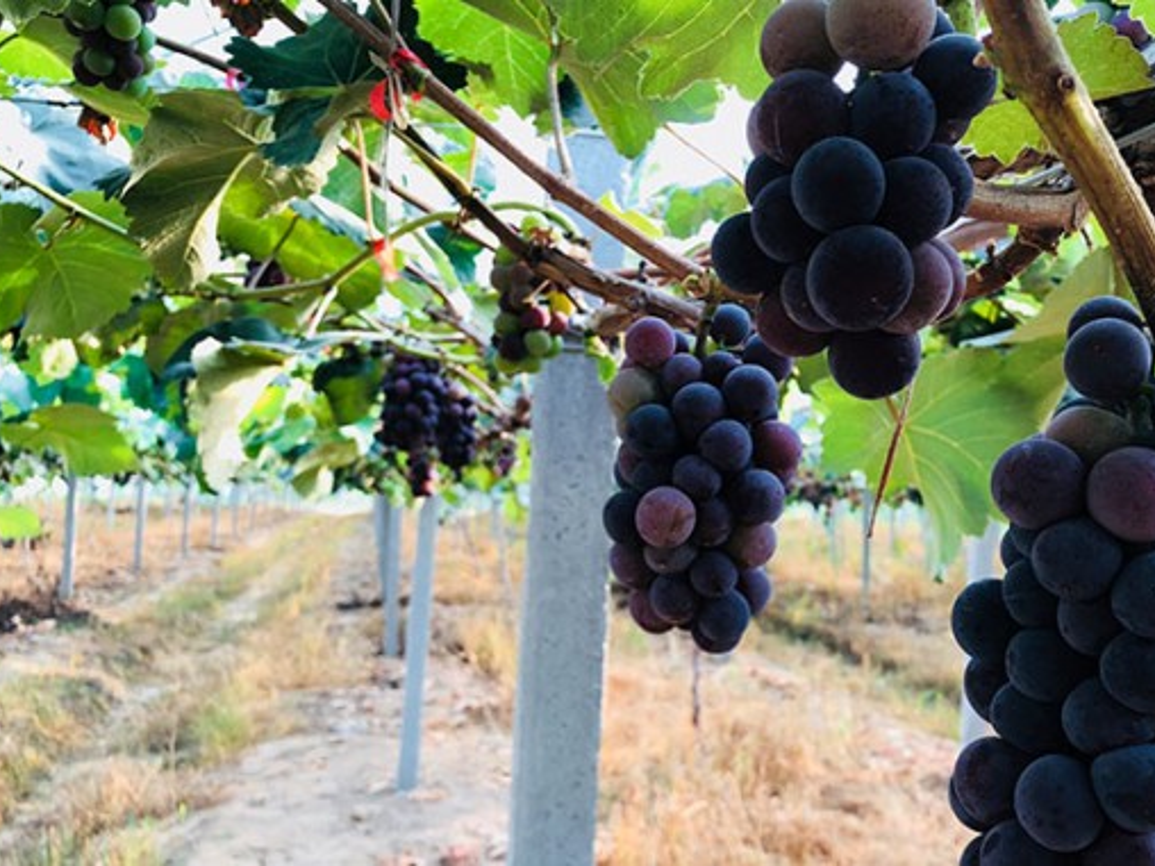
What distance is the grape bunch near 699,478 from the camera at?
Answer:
54 cm.
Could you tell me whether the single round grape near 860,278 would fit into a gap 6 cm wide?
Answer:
Yes.
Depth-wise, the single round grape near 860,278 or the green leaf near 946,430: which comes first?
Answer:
The single round grape.
